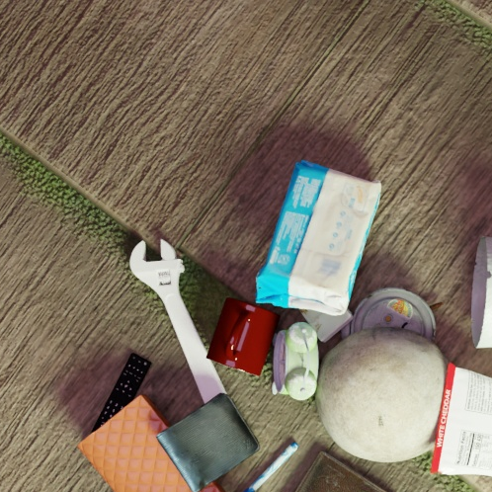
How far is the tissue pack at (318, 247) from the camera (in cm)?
112.4
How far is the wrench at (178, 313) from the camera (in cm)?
119.5
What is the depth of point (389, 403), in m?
1.050
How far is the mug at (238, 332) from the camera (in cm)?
113.7
